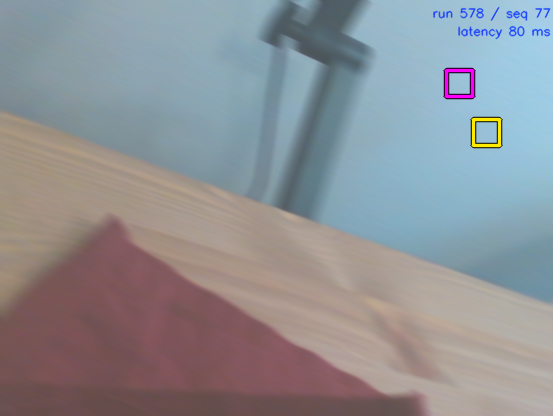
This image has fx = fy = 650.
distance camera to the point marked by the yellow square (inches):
26.0
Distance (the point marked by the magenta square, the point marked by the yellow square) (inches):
2.9
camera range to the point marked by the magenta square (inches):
24.2
